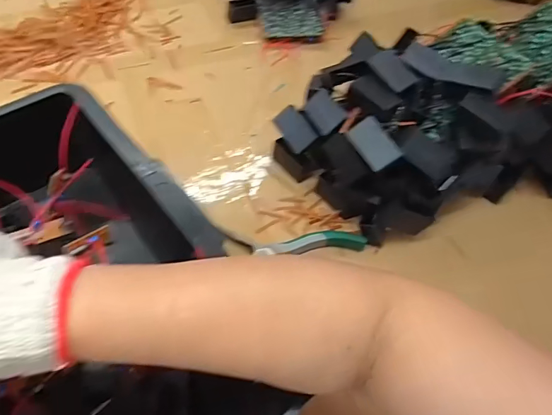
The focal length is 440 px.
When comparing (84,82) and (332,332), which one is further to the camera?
(84,82)

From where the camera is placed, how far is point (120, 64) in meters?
0.57

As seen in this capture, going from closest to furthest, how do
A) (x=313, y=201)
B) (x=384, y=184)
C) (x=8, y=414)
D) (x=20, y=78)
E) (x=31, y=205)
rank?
(x=8, y=414) → (x=31, y=205) → (x=384, y=184) → (x=313, y=201) → (x=20, y=78)

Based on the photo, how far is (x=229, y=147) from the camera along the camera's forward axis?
1.702ft

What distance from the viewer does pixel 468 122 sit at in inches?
15.85

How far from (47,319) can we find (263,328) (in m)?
0.10

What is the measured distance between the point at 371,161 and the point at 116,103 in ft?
1.07

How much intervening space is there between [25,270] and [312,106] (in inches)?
12.36

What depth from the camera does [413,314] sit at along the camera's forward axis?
0.23 meters

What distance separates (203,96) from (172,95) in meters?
0.04

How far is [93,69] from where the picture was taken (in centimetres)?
56.1

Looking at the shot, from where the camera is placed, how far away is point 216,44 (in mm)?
622

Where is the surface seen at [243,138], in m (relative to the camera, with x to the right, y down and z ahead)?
(-0.039, -0.084, 0.528)

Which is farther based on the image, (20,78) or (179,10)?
(179,10)

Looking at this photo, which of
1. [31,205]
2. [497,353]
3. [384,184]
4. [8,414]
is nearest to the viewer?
[497,353]

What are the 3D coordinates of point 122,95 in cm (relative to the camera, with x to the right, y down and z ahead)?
(-19.2, -14.0, 54.1)

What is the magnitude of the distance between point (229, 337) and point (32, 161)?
32.4 centimetres

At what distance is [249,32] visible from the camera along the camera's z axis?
0.64 meters

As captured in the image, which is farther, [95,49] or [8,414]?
[95,49]

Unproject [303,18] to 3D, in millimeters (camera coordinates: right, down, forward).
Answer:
(42, -286, 653)

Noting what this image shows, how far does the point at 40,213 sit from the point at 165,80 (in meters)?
0.28

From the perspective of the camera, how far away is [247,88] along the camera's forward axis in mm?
576

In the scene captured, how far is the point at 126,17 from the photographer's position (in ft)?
2.08
